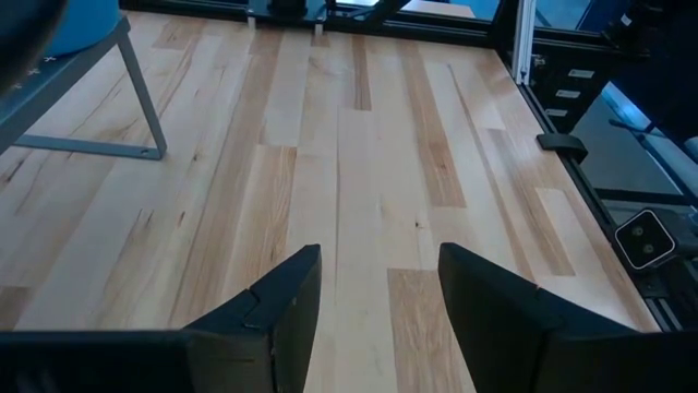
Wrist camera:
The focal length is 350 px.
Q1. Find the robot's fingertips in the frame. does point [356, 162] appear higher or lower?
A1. higher

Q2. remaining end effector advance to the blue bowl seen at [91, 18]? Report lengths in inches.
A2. ~6.1 inches

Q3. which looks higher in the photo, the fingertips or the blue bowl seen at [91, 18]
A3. the blue bowl seen at [91, 18]

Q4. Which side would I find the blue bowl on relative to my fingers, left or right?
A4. left

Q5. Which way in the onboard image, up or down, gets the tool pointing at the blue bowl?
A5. up

